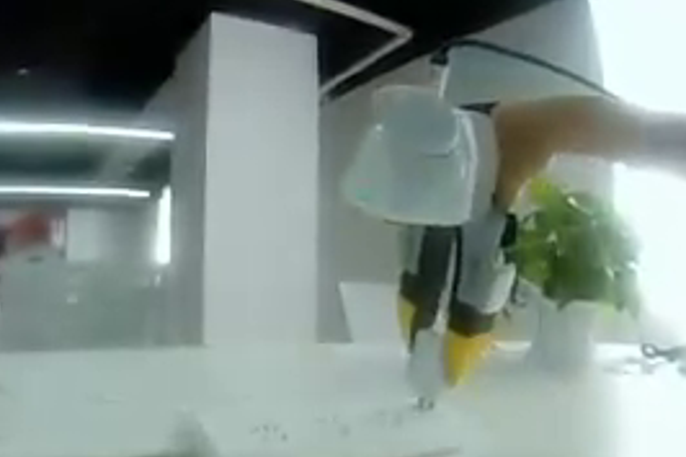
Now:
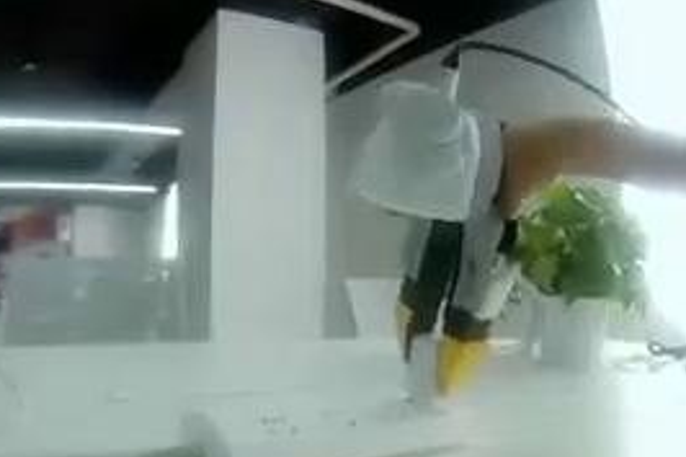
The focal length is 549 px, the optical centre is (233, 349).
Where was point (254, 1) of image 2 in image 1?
[246, 5]
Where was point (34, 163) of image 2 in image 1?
[27, 168]
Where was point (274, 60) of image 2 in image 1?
[267, 64]
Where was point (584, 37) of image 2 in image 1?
[577, 39]
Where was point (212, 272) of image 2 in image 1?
[205, 277]
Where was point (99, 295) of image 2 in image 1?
[92, 300]
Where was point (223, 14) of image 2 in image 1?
[216, 18]
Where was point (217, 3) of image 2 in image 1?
[210, 7]
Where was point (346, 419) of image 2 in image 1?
[341, 424]
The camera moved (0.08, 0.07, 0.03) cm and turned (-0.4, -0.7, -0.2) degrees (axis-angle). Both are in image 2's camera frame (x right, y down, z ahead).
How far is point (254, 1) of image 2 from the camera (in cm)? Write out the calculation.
In image 1: (246, 5)
Lens distortion: too large to triangulate
Depth by eye: about 281.2 cm
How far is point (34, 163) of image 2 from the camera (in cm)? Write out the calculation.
In image 1: (27, 168)
Lens distortion: too large to triangulate
Depth by eye: about 424.2 cm
